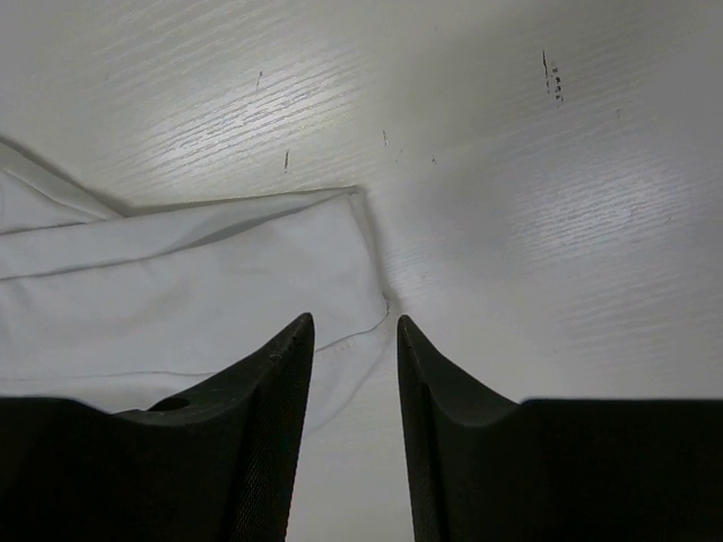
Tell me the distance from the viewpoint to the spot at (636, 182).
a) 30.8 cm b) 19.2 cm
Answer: b)
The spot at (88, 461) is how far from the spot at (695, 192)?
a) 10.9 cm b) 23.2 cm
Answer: b)
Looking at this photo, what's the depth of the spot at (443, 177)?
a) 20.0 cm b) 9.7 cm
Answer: a)
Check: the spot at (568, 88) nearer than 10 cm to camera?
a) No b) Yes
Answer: a)
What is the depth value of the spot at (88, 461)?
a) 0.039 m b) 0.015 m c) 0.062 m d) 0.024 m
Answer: a)
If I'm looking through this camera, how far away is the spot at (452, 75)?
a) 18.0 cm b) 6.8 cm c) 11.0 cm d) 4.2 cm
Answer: a)
